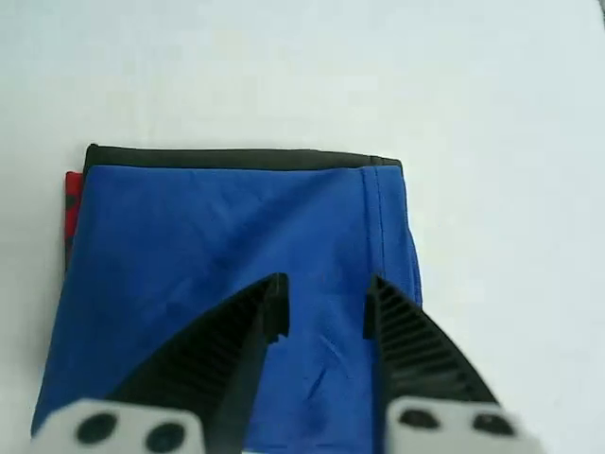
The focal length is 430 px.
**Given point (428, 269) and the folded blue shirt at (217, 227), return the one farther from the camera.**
Point (428, 269).

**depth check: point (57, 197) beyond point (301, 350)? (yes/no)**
Yes.

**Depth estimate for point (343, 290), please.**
Approximately 20cm.

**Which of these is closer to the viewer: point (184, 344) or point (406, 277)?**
Point (184, 344).

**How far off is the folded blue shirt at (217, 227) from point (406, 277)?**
Approximately 9cm.

